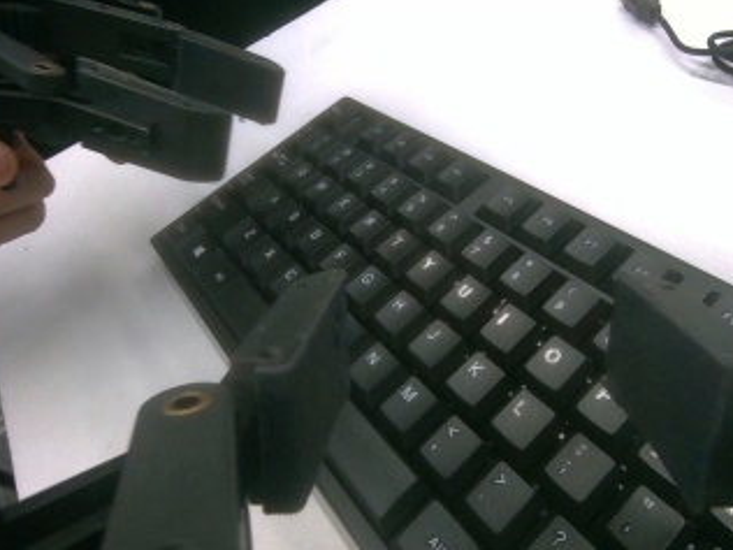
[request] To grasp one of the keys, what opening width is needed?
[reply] 1.3 centimetres
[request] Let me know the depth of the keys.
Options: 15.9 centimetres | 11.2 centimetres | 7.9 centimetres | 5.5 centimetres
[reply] 15.9 centimetres
